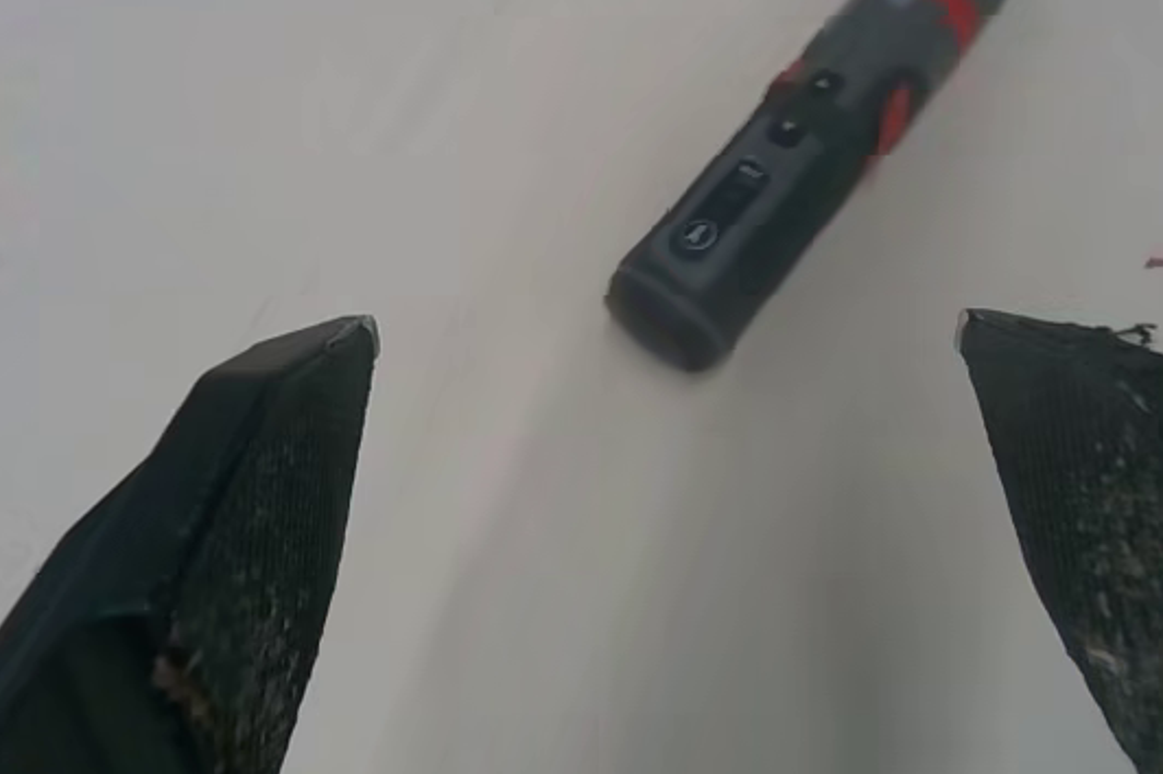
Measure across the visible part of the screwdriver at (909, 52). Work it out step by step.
Real size ≈ 3.3 cm
Opposite edges: (848, 3), (944, 80)
Apparent size = √((944 - 848)² + (80 - 3)²) = 123 px
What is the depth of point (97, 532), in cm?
6.0
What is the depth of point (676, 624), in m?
0.198
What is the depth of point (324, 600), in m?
0.082
